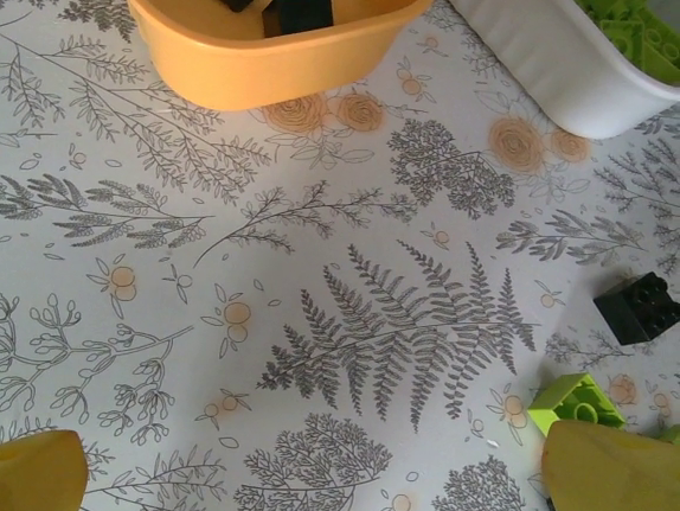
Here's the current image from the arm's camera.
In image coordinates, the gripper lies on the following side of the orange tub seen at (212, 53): right.
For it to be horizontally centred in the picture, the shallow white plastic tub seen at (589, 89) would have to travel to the left.
